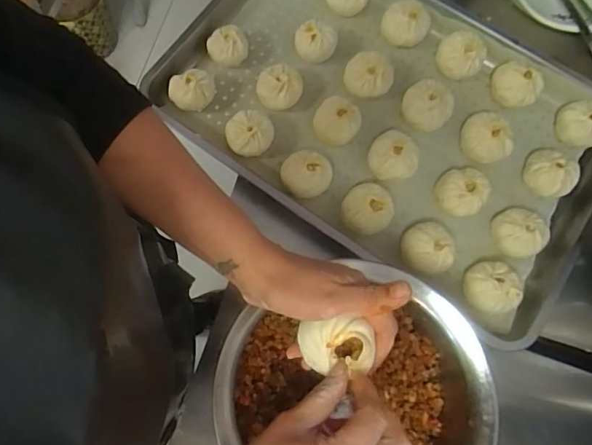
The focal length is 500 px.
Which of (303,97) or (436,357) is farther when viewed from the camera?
(303,97)

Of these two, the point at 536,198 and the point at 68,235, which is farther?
the point at 536,198

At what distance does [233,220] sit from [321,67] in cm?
42.2

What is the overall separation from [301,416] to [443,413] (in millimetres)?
273

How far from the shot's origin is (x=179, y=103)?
668 millimetres

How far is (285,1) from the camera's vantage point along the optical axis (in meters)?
0.77

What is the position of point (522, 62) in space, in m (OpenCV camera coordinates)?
(0.311, -0.222, 0.721)

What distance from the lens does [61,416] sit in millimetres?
227

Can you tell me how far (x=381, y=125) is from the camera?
0.73 meters

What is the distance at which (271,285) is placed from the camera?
378 mm

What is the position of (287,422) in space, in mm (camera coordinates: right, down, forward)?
(-7, 140, 353)

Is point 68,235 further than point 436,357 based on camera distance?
No

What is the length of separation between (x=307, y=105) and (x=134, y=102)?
0.39 meters

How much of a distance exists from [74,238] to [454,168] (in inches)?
21.62

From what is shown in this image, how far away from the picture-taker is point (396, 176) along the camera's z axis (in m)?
0.67

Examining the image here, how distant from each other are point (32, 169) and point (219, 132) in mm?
482

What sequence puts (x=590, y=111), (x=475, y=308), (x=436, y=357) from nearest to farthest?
1. (x=436, y=357)
2. (x=475, y=308)
3. (x=590, y=111)

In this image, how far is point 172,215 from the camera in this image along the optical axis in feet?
1.26

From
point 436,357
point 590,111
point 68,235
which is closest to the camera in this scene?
point 68,235

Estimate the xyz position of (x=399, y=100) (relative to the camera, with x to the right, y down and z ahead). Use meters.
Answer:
(0.146, -0.175, 0.728)

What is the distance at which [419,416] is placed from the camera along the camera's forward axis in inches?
21.94

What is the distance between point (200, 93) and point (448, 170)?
34.8 cm

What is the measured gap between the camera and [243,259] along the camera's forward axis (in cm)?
38.2
